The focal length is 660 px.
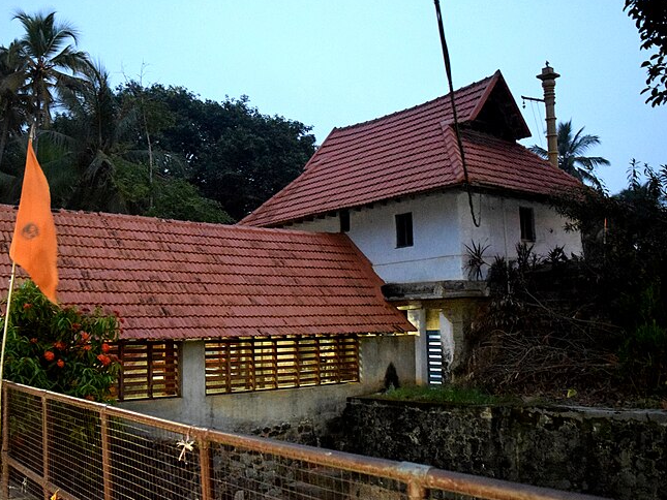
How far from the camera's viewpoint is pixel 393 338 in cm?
1352

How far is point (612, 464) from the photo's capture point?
29.6 feet

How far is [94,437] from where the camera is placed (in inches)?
185

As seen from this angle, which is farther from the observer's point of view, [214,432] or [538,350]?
[538,350]

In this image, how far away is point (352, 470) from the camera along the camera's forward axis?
7.97ft

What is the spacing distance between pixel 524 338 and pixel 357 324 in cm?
306

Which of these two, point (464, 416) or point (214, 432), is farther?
point (464, 416)

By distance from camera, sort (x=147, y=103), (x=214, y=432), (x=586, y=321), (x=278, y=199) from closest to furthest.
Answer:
(x=214, y=432), (x=586, y=321), (x=278, y=199), (x=147, y=103)

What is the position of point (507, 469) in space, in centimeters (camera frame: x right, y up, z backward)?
(265, -335, -1012)

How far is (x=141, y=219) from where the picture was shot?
12.7m

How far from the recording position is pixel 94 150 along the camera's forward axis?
2444 cm

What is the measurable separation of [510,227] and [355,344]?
418 cm

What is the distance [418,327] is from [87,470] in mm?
9405

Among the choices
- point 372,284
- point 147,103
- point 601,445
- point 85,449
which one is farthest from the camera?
point 147,103

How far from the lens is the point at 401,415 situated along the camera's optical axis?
37.9 ft

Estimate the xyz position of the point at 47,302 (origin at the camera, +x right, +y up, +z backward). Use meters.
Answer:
(-3.39, -0.62, -7.63)

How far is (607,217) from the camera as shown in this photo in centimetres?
1218

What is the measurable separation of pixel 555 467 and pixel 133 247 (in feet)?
25.7

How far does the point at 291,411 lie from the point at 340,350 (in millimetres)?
1610

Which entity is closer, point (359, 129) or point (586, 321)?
point (586, 321)

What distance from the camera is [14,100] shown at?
93.7ft

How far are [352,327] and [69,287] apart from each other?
16.8 ft

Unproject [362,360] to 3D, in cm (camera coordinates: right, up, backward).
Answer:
(57, -217, -1295)
